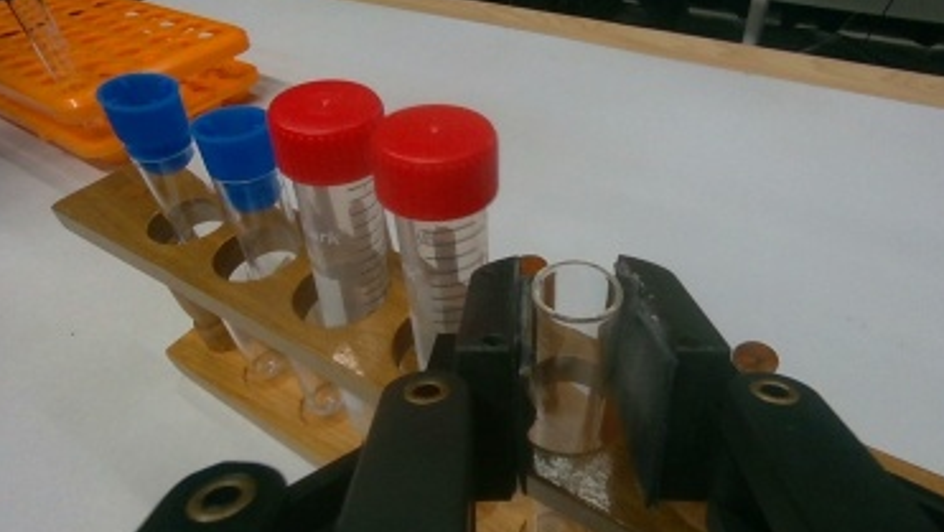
The span of the red cap located at (x=433, y=141) from edge to edge is 2.0 cm.
Seen from the camera, the test tube located at (x=324, y=115) lies at a depth of 9.6 cm.
The distance of the red cap located at (x=433, y=141) from the test tube located at (x=324, y=115) is about 2.4 cm.
